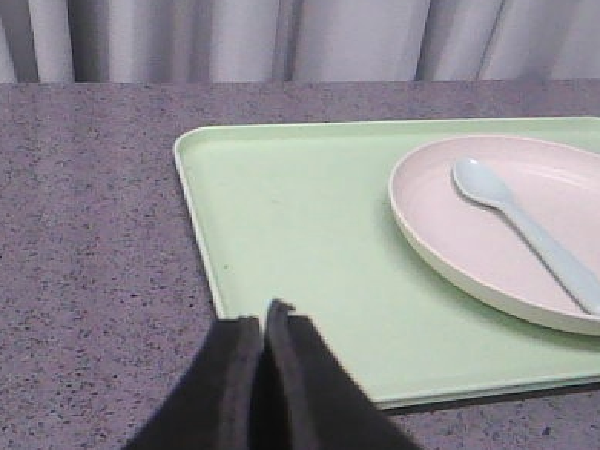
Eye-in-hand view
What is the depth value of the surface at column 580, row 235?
About 49.4 cm
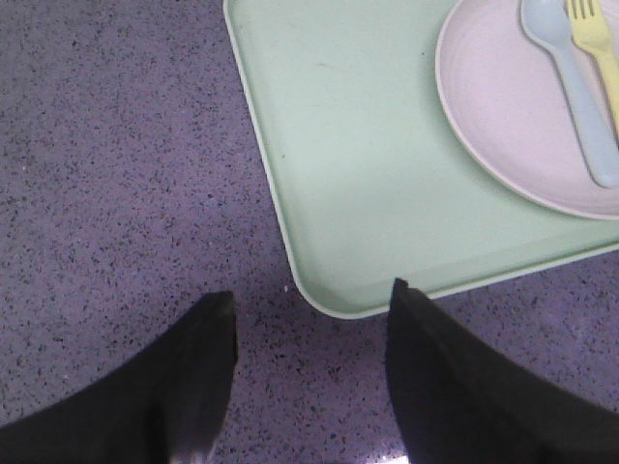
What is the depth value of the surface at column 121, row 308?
About 28.5 cm
